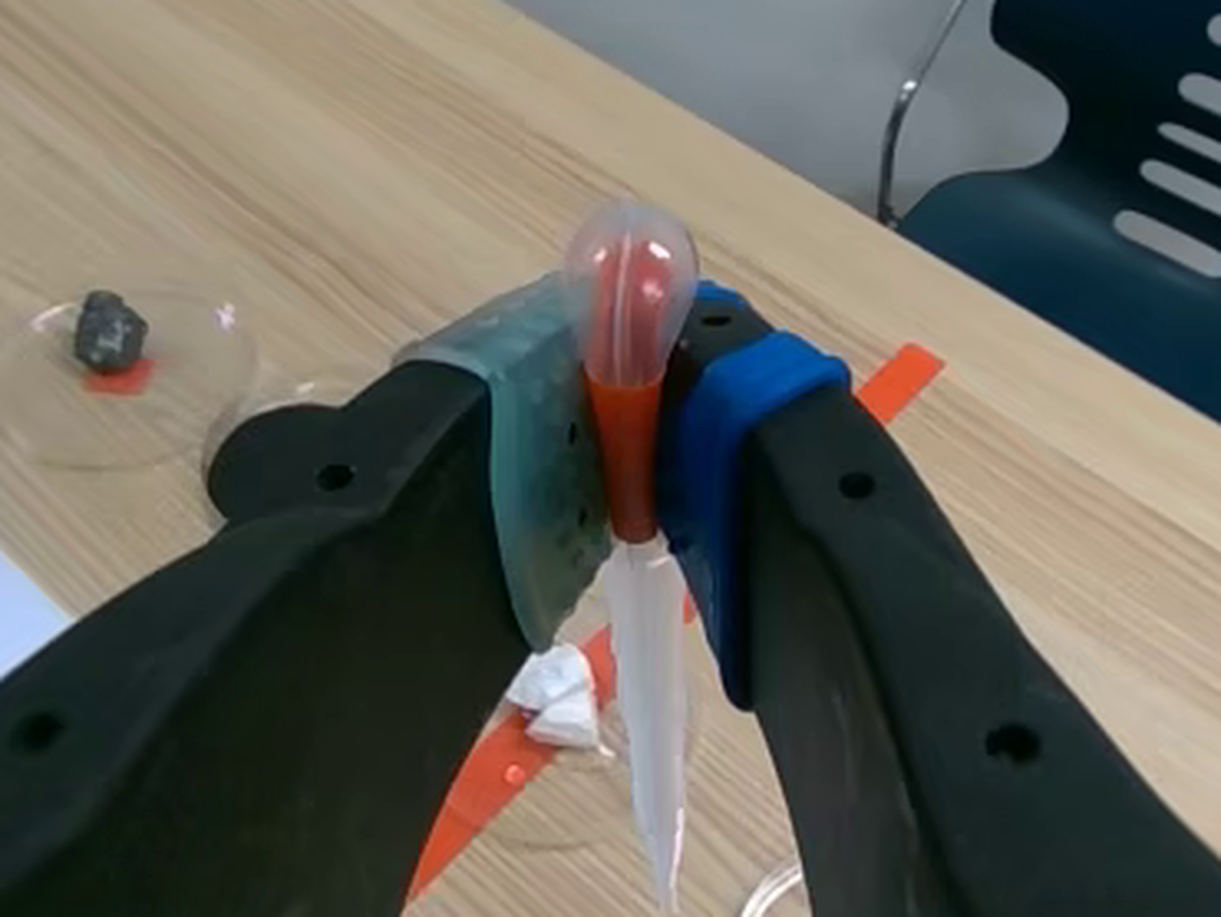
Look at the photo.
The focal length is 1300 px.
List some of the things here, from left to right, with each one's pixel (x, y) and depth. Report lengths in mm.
1. dark gray rock: [107, 334], 462 mm
2. clear petri dish: [268, 390], 484 mm
3. red tape strip: [506, 760], 396 mm
4. white crumpled paper: [556, 687], 402 mm
5. clear petri dish: [579, 799], 392 mm

